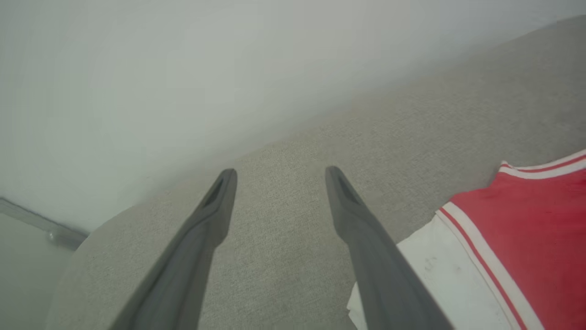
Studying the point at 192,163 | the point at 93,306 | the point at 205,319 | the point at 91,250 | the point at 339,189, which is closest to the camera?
the point at 339,189

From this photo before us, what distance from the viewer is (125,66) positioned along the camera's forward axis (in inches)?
15.47

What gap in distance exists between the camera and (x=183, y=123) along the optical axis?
1.648 ft

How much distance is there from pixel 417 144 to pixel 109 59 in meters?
0.517

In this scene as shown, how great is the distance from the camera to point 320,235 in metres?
0.244

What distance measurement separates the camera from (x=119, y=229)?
1.152ft

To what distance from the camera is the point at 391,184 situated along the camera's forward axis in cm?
26.1

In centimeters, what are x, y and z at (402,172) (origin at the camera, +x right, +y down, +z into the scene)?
(13.2, 1.7, 26.8)

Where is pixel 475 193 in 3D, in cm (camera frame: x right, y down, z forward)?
(18.4, 3.6, 22.1)

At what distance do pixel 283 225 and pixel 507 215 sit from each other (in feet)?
0.715

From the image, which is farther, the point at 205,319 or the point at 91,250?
the point at 91,250

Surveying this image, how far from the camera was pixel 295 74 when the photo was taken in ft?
1.621

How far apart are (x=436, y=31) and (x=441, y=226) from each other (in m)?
0.517

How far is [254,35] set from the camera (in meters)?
0.418

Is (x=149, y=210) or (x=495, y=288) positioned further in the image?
(x=149, y=210)

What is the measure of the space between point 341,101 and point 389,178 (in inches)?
13.99

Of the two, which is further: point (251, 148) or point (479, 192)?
point (251, 148)

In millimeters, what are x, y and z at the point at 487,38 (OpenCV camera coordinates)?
(521, -320, 574)

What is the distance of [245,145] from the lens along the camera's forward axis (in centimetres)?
59.0

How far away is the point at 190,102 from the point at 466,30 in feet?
2.248

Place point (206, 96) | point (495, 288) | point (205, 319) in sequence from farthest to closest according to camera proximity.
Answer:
1. point (206, 96)
2. point (205, 319)
3. point (495, 288)

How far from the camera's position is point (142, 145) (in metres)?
0.509
